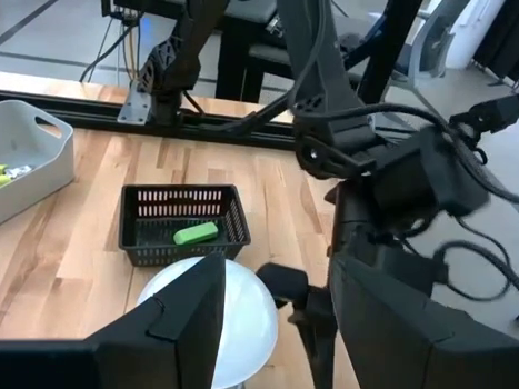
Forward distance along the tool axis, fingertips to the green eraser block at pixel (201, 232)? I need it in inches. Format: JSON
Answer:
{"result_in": 13.3}
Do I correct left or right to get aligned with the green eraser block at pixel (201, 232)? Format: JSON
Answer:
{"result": "left"}
